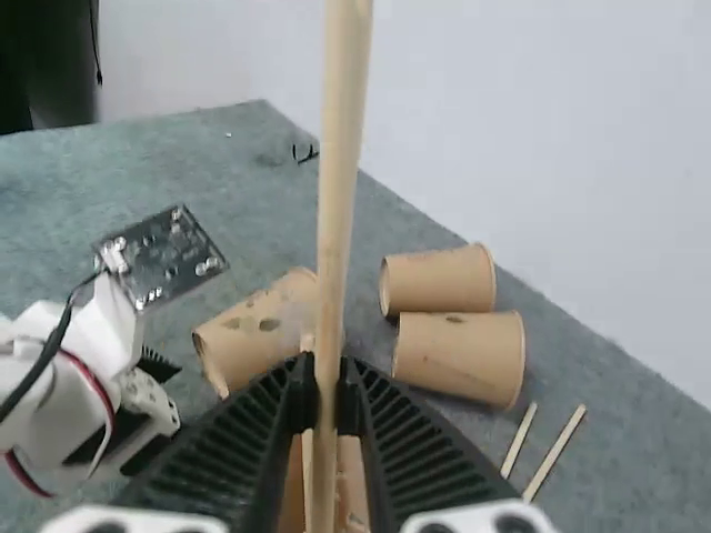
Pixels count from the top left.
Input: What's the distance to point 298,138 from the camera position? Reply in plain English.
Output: From where the picture was taken, point 298,138 is about 74.7 centimetres away.
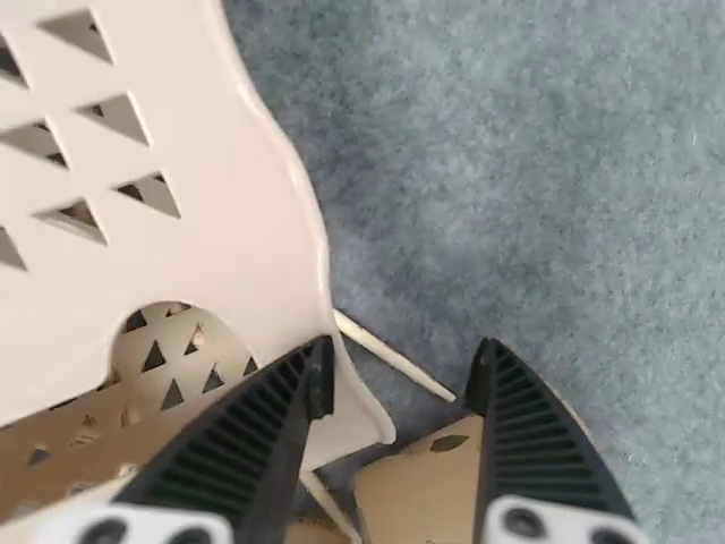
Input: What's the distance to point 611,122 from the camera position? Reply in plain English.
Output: From where the picture was taken, point 611,122 is about 25.0 centimetres away.
